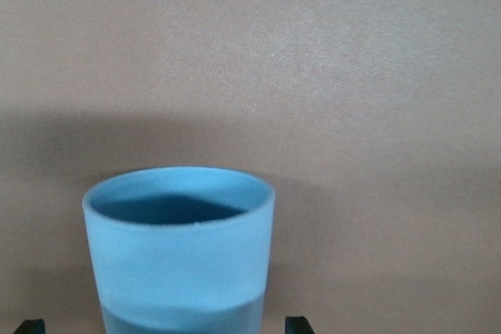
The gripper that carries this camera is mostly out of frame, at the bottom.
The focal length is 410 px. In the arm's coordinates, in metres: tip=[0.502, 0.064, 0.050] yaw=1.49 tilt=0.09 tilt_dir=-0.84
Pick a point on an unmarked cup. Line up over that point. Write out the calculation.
Unmarked cup: at (181, 233)
Going straight down, the gripper lands at: (168, 319)
Offset right in the image ≈ 0.006 m
Offset up in the image ≈ 0.039 m
Image right, in the arm's axes = (cos(yaw), sin(yaw)) = (cos(1.49), sin(1.49)) = (0.081, 0.997)
Image up, in the arm's axes = (-sin(yaw), cos(yaw)) = (-0.997, 0.081)
Move = offset right × image right + offset up × image up = 0.006 × (0.081, 0.997) + 0.039 × (-0.997, 0.081) = (-0.038, 0.009) m
Goal = tip + move = (0.502, 0.064) + (-0.038, 0.009) = (0.464, 0.073) m
Distance to move = √((-0.038)² + 0.009²) = 0.039 m
Already lined up (within 0.02 m)? 0.039 ≥ 0.02, so no
